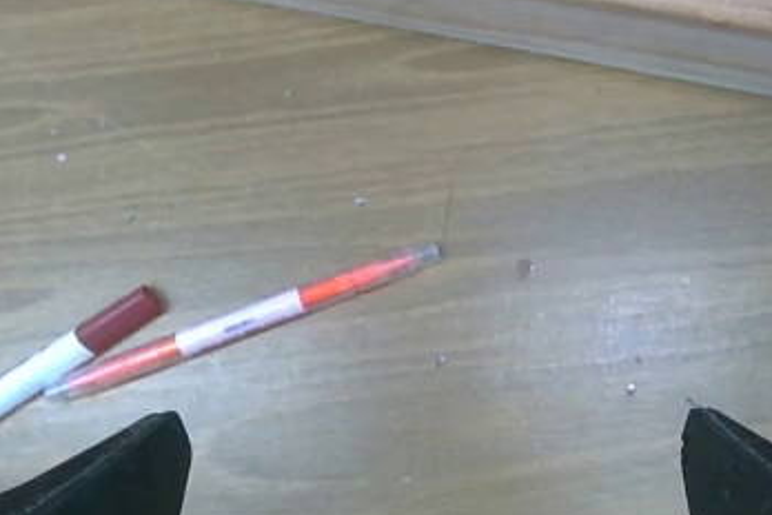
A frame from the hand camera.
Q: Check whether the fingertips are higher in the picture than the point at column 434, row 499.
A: yes
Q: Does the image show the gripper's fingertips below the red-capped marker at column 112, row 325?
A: yes
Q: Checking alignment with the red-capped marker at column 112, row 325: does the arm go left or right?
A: left
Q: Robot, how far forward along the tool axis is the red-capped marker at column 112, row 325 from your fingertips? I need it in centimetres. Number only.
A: 12.7
